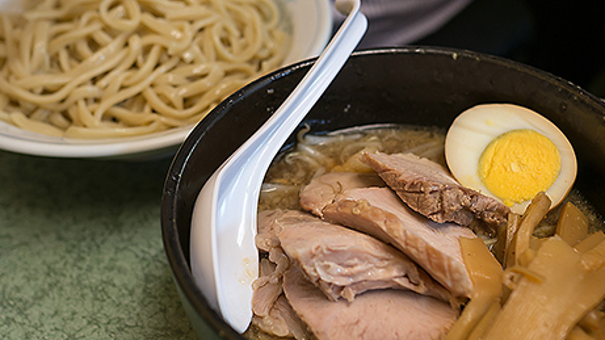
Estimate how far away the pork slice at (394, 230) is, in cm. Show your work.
Opposite edges: (325, 206), (472, 293)
True size ~ 5.8 cm
Size in the image = sqrt((472 - 325)**2 + (293 - 206)**2) = 171 px
Focal length ~ 760 px
Distance = focal length * true size / size in the image = 760 * 5.8 / 171 = 25.8 cm
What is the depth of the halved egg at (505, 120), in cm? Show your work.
Opposite edges: (444, 155), (575, 155)
True size ~ 5.2 cm
Size in the image = 575 - 444 = 131 px
Distance = focal length * true size / size in the image = 760 * 5.2 / 131 = 30.2 cm
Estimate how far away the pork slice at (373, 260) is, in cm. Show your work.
Opposite edges: (277, 239), (453, 299)
True size ~ 6.1 cm
Size in the image = sqrt((453 - 277)**2 + (299 - 239)**2) = 186 px
Distance = focal length * true size / size in the image = 760 * 6.1 / 186 = 24.9 cm
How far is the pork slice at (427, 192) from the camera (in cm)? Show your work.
Opposite edges: (364, 151), (496, 233)
True size ~ 5.6 cm
Size in the image = sqrt((496 - 364)**2 + (233 - 151)**2) = 155 px
Distance = focal length * true size / size in the image = 760 * 5.6 / 155 = 27.5 cm
